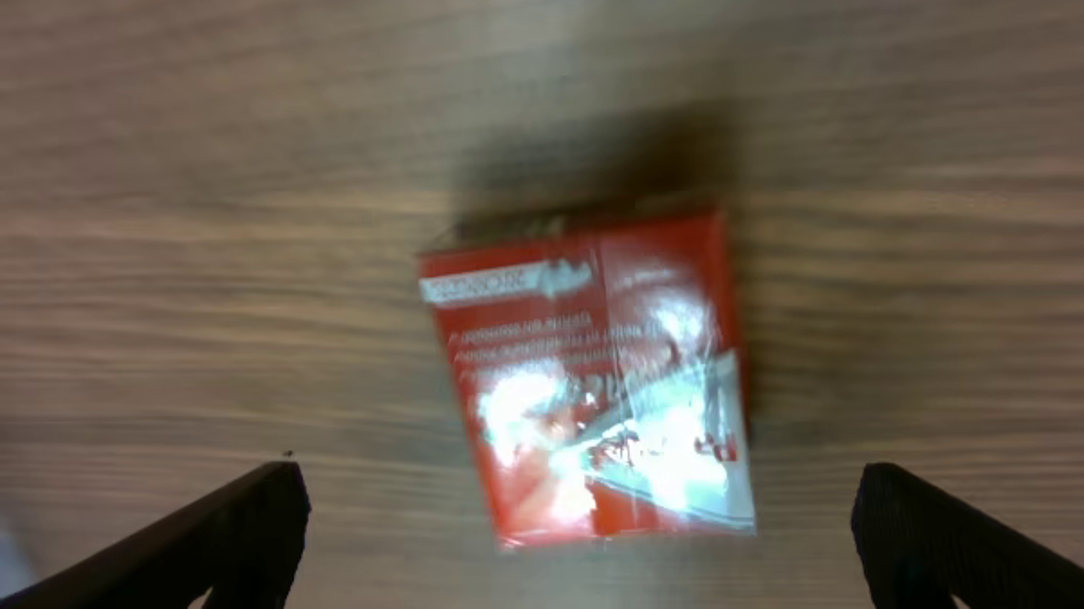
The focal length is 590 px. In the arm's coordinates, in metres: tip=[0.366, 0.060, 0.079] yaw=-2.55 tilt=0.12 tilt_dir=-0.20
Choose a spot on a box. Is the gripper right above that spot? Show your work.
Box: pixel (579, 299)
Spot straight below the gripper: (588, 365)
Error right in the image ≈ -0.002 m
Error up in the image ≈ 0.016 m
Image right, in the arm's axes = (cos(yaw), sin(yaw)) = (cos(-2.55), sin(-2.55)) = (-0.830, -0.558)
Image up, in the arm's axes = (-sin(yaw), cos(yaw)) = (0.558, -0.830)
Move = error right × image right + error up × image up = -0.002 × (-0.830, -0.558) + 0.016 × (0.558, -0.830) = (0.011, -0.012) m
Target = tip + move = (0.366, 0.060) + (0.011, -0.012) = (0.377, 0.048) m
Distance to move = √(0.011² + (-0.012)²) = 0.016 m
Lined up (within 0.02 m)? 0.016 < 0.02, so yes
